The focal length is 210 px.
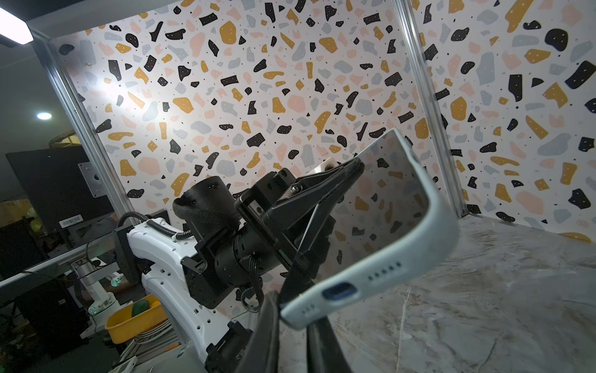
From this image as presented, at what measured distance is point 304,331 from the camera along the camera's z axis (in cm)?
51.9

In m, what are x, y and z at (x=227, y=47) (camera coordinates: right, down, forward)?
(-0.212, -0.406, 0.665)

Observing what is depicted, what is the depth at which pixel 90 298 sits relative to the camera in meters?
1.052

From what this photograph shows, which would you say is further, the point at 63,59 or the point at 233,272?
the point at 63,59

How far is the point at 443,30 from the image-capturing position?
1.970 feet

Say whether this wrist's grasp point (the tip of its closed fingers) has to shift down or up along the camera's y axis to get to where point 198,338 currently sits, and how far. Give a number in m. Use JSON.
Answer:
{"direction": "down", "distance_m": 0.201}

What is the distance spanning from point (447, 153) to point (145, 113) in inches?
39.09

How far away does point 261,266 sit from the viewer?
8.52 inches

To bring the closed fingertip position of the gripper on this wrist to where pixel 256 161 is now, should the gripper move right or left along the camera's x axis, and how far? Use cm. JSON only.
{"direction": "left", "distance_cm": 12.3}

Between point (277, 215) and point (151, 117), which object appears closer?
point (277, 215)

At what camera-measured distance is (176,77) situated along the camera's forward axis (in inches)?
25.53

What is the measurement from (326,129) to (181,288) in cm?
57.6

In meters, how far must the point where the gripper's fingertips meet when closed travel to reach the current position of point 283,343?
0.524

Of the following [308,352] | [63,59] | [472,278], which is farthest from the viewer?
[63,59]

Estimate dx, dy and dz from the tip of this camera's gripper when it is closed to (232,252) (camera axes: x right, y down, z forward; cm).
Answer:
(-6.6, 1.9, 13.5)

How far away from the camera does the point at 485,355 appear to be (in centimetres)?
33.5

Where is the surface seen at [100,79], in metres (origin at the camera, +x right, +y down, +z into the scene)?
(-0.574, -0.290, 0.619)

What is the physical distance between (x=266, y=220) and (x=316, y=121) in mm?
585

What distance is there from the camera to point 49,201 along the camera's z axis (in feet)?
2.006

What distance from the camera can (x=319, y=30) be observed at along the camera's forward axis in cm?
68.8

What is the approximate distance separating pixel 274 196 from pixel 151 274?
0.360 m

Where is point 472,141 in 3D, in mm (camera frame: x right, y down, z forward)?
(544, -121, 634)

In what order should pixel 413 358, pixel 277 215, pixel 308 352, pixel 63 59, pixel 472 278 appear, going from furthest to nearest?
pixel 63 59 > pixel 472 278 > pixel 413 358 > pixel 277 215 > pixel 308 352

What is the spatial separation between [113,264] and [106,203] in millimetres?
195

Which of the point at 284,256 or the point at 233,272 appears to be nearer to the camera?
the point at 284,256

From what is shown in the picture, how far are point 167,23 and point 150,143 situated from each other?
34.8 centimetres

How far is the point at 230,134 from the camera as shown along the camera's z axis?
26.66 inches
